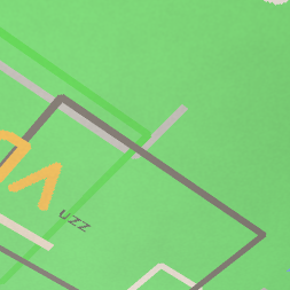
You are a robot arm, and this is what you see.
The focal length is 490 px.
What is the distance between the camera and the book located at <109, 70>? Use meters.
~0.093m

What is the distance between the camera and point <199, 203>? Use meters.
~0.112m

What is the distance between the camera and point <84, 160>? Use meters.
~0.105m

What is the distance between the camera and point <175, 134>? Use meters.
~0.102m

What is the distance between the camera and point <233, 15>? Use meters.
~0.088m

What is the distance between the camera and point <72, 84>? Use meters.
~0.095m

How long would a straight line from point <72, 84> to the book located at <109, 70> be? Use meters.
~0.008m

